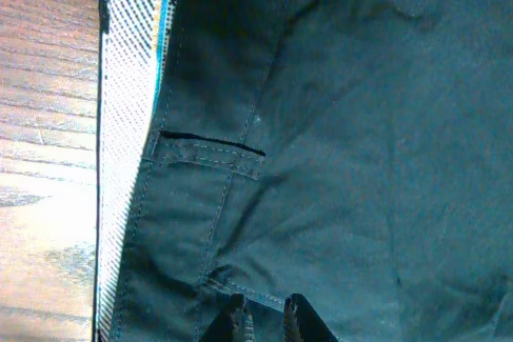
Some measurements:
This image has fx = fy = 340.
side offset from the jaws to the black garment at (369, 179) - Right 54 mm
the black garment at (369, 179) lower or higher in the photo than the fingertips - Higher
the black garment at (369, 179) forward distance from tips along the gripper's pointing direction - 93 mm
